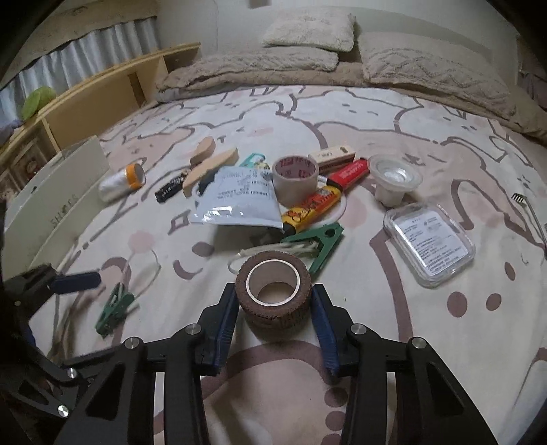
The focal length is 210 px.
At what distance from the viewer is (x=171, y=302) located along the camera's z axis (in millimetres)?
141

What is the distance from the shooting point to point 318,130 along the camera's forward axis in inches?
12.21

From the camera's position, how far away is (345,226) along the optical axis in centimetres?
17.0

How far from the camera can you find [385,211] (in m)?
0.177

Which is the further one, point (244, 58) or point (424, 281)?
point (244, 58)

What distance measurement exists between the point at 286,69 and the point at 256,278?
30.50 inches

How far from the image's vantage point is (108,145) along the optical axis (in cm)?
53.3

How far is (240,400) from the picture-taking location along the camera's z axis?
0.297ft

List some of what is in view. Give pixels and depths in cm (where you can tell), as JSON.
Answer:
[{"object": "clear lidded box", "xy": [431, 241]}, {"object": "green clothespin", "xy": [316, 245], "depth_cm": 15.0}, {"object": "ribbed brown tape roll", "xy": [274, 291], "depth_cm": 13.3}, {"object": "white pouch", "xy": [238, 202], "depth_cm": 15.8}]

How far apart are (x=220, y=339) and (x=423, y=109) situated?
59.7 cm

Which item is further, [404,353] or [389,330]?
[389,330]

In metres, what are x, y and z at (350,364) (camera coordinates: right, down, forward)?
(0.027, 0.046, 0.063)

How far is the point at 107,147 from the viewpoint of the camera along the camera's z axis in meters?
0.530

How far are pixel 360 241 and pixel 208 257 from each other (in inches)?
4.79

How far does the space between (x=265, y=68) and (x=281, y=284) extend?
0.800 m

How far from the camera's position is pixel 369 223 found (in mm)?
170

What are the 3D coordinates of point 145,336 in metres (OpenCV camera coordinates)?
(-0.097, 0.075, 0.122)

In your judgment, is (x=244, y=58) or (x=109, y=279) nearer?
(x=109, y=279)
